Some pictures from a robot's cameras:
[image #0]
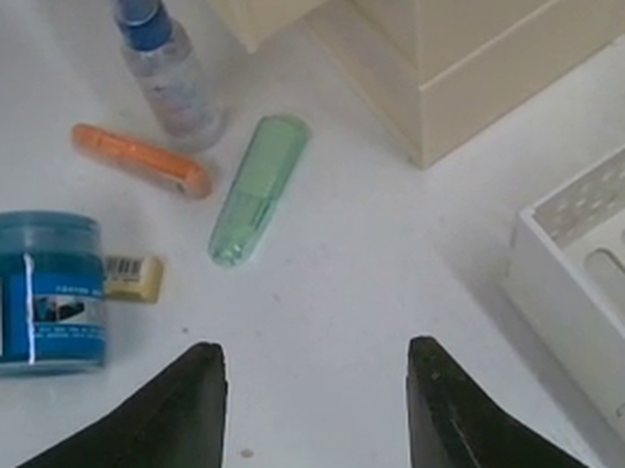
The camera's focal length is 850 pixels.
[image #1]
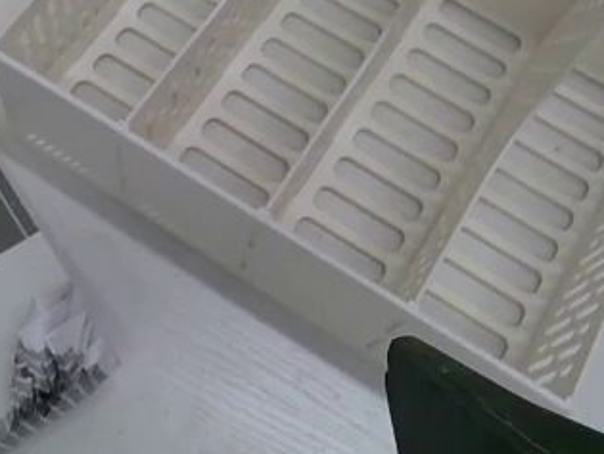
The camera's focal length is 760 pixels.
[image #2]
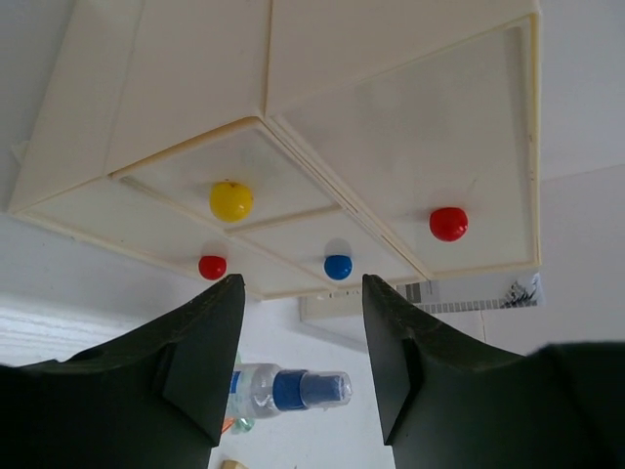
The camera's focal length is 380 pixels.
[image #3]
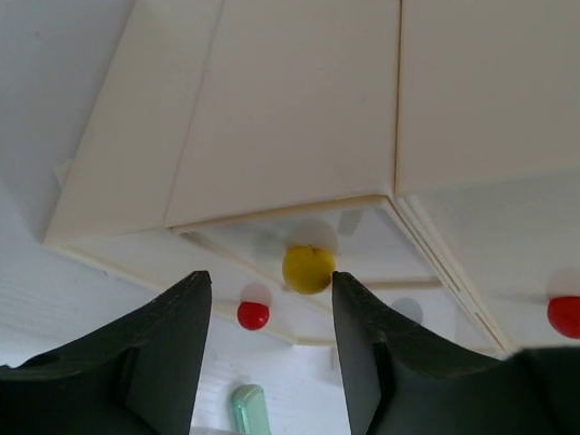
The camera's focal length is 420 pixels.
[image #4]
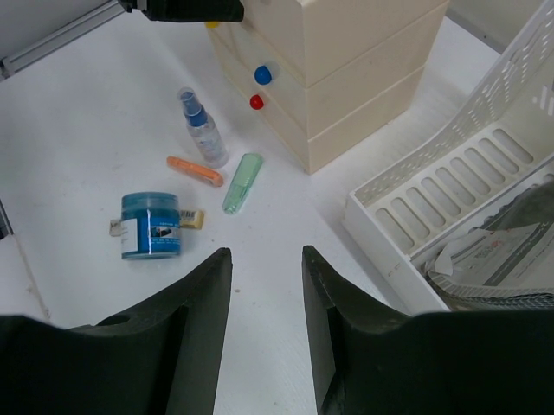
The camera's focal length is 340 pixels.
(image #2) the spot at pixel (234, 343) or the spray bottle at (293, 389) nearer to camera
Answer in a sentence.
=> Of the two, the spot at pixel (234, 343) and the spray bottle at (293, 389), the one nearest the camera is the spot at pixel (234, 343).
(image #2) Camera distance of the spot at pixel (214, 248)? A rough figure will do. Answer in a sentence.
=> The spot at pixel (214, 248) is at a depth of 24 centimetres.
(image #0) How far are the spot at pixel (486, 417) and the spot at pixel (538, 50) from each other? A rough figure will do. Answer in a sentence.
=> The real-world distance between the spot at pixel (486, 417) and the spot at pixel (538, 50) is approximately 34 centimetres.
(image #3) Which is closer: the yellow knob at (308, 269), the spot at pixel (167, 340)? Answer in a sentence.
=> Comparing how far the yellow knob at (308, 269) and the spot at pixel (167, 340) are from the camera, the nearer is the spot at pixel (167, 340).
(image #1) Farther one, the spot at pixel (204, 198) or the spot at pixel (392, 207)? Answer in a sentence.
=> Between the spot at pixel (392, 207) and the spot at pixel (204, 198), the one that lies farther from the camera is the spot at pixel (392, 207).
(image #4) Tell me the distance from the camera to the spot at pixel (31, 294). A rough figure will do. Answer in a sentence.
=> The scene depth at the spot at pixel (31, 294) is 42 centimetres.
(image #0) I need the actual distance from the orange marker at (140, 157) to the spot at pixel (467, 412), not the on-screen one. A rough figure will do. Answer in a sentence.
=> The real-world distance between the orange marker at (140, 157) and the spot at pixel (467, 412) is approximately 36 centimetres.
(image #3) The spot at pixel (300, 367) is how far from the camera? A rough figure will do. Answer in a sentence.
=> The distance between the lens and the spot at pixel (300, 367) is 36 centimetres.
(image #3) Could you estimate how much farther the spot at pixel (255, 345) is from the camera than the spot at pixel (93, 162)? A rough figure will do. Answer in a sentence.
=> Taking the spot at pixel (93, 162) as the reference, the spot at pixel (255, 345) is farther away by 12 centimetres.
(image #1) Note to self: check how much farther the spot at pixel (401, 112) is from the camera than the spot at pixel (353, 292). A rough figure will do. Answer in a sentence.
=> Relative to the camera, the spot at pixel (401, 112) is deeper than the spot at pixel (353, 292) by 12 centimetres.
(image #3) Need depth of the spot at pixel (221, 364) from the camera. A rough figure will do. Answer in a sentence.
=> The distance from the camera to the spot at pixel (221, 364) comes out to 28 centimetres.
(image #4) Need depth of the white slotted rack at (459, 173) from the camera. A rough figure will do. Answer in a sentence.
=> The white slotted rack at (459, 173) has a depth from the camera of 42 centimetres.
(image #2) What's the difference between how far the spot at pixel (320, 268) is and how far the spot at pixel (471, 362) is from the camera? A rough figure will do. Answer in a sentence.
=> The spot at pixel (320, 268) sits deeper in the scene than the spot at pixel (471, 362), by 22 centimetres.
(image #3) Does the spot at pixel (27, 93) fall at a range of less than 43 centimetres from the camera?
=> Yes.
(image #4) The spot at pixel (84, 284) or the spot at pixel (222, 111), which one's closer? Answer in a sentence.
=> In the comparison between the spot at pixel (222, 111) and the spot at pixel (84, 284), the closer to the camera is the spot at pixel (84, 284).
